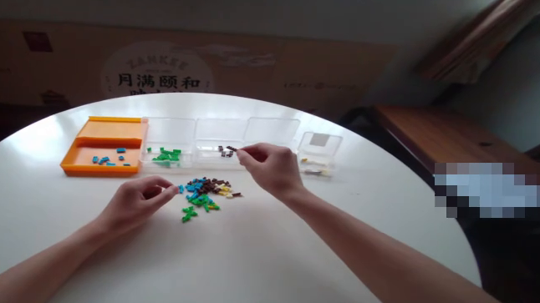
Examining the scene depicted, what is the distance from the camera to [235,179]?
1.458 feet

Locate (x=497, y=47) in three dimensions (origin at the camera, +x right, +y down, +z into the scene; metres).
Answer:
(0.833, -0.520, 1.392)

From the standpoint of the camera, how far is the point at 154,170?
16.52 inches

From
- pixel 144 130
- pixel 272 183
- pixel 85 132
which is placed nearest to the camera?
pixel 272 183

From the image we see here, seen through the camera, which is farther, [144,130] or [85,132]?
[144,130]

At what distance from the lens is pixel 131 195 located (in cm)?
29.3

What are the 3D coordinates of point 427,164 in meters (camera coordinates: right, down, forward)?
(0.536, 0.070, 1.150)

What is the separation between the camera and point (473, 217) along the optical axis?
106.8 centimetres

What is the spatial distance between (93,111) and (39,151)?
0.19 metres

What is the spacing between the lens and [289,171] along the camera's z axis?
0.35 m

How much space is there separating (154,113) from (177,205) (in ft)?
1.09

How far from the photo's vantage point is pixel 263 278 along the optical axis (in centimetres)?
30.7

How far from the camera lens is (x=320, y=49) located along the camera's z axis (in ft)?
4.33

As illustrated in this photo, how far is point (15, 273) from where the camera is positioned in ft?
0.61

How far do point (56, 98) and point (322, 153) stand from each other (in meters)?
1.36

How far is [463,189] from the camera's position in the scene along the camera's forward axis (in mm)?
1075

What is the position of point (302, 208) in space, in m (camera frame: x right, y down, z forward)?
(0.036, 0.089, 0.326)

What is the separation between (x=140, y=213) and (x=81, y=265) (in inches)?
3.95

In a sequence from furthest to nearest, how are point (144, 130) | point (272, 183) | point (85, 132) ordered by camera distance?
1. point (144, 130)
2. point (85, 132)
3. point (272, 183)

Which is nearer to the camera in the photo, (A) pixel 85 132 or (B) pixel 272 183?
(B) pixel 272 183

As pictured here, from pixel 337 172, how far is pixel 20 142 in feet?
1.93

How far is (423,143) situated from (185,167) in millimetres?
1094
